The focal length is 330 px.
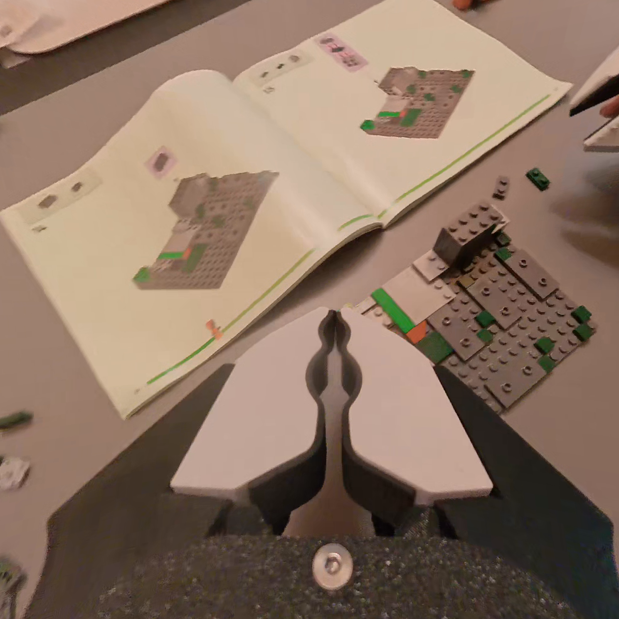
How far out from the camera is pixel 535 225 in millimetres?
217

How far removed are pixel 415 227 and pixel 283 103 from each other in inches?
5.61

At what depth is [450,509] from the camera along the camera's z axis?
56 mm

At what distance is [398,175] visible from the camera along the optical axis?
236 millimetres

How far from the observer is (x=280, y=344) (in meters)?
0.103

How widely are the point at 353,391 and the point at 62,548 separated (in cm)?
6.7

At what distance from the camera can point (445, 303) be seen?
193 mm

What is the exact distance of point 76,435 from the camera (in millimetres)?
187

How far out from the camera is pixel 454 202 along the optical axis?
0.230 m

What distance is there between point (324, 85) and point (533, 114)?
0.162 metres

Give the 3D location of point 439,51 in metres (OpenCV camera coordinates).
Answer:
(0.110, -0.213, 0.288)

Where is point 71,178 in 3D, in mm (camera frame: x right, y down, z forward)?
(-164, -90, 260)

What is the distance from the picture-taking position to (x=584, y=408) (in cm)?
16.8

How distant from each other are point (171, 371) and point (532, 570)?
0.186m

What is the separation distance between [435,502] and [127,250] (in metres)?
0.234

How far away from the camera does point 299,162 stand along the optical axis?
227 millimetres

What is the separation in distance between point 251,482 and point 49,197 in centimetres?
27.5

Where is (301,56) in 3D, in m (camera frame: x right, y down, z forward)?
(-0.003, -0.204, 0.292)
